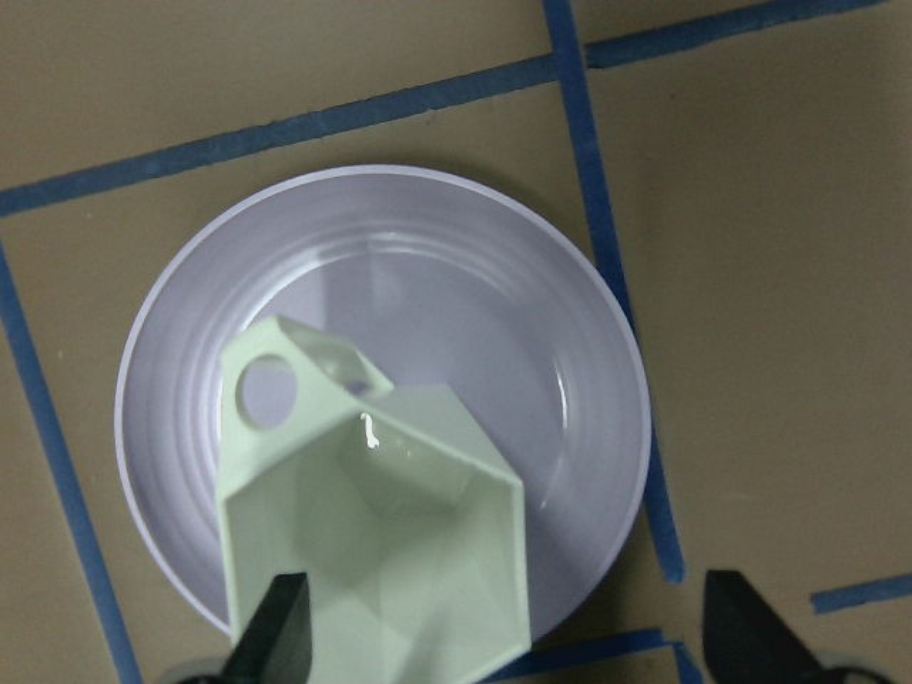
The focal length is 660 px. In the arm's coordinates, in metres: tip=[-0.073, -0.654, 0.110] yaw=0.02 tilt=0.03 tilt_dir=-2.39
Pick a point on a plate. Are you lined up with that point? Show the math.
Plate: at (453, 285)
Spot straight below the gripper: (507, 547)
Offset right in the picture ≈ -0.017 m
Offset up in the picture ≈ 0.067 m
Picture right, in the arm's axes = (cos(yaw), sin(yaw)) = (cos(0.02), sin(0.02)) = (1.000, 0.020)
Picture up, in the arm's axes = (-sin(yaw), cos(yaw)) = (-0.020, 1.000)
Move = offset right × picture right + offset up × picture up = -0.017 × (1.000, 0.020) + 0.067 × (-0.020, 1.000) = (-0.018, 0.067) m
Target = tip + move = (-0.073, -0.654) + (-0.018, 0.067) = (-0.091, -0.587) m
Length of the move = √((-0.018)² + 0.067²) = 0.069 m
Lined up (within 0.02 m)? 0.069 ≥ 0.02, so no
